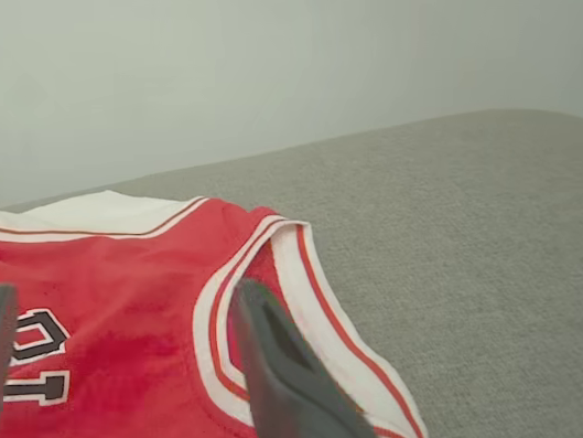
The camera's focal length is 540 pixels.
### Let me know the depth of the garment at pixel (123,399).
I'd estimate 20.8 centimetres.

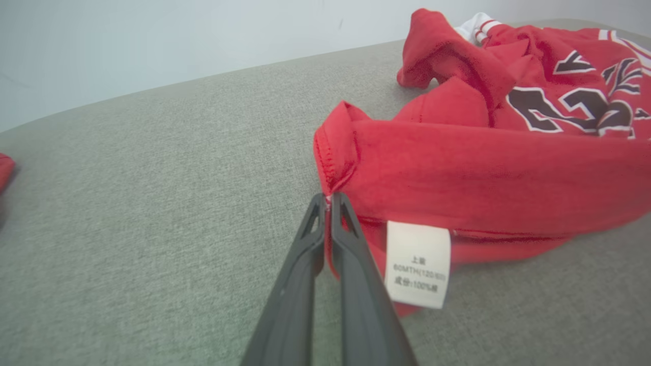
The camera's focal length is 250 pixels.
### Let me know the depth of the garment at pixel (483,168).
I'd estimate 11.6 centimetres.

